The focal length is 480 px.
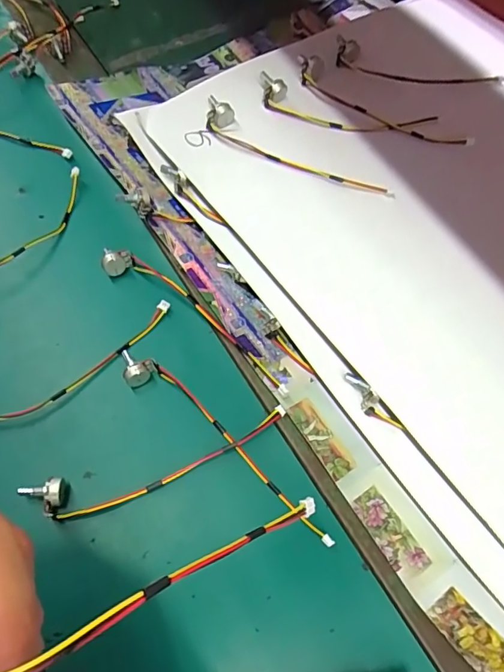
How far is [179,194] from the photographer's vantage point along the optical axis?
1.224ft

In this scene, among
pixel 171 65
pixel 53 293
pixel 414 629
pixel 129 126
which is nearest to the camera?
pixel 414 629

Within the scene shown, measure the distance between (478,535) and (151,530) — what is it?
0.194m

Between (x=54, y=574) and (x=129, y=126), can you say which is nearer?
(x=54, y=574)

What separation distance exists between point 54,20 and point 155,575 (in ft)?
1.794

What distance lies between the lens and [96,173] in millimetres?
400

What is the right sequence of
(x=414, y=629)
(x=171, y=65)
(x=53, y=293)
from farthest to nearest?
(x=171, y=65), (x=53, y=293), (x=414, y=629)

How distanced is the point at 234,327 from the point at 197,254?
7.1 cm

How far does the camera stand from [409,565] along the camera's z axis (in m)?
0.278

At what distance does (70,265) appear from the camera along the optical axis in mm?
380

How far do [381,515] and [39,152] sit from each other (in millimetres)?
393

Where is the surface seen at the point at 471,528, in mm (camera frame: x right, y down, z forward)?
(131, 114, 286)

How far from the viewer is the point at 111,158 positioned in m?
0.400

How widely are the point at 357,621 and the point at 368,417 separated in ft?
0.378

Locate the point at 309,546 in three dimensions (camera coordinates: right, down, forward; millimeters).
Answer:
(34, 124, 282)

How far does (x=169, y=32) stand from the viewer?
0.515 metres

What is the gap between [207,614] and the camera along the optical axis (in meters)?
0.269

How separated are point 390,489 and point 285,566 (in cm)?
7.9

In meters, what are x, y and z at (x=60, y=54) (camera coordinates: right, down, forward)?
(-0.188, -0.275, 0.470)

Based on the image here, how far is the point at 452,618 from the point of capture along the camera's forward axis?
0.264m

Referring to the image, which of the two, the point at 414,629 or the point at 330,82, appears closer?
the point at 414,629

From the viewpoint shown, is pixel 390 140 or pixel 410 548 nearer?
pixel 410 548

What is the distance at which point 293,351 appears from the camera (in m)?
0.336
